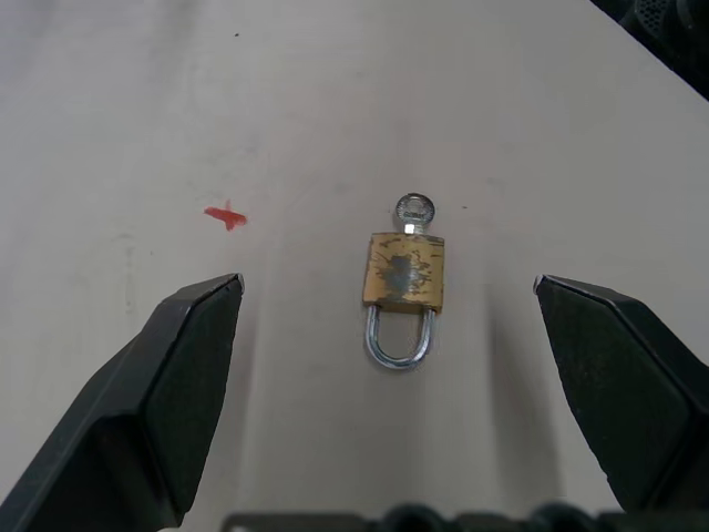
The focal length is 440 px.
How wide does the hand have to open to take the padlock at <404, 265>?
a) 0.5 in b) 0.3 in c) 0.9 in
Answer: c
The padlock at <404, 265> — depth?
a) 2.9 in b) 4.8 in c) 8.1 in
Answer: b
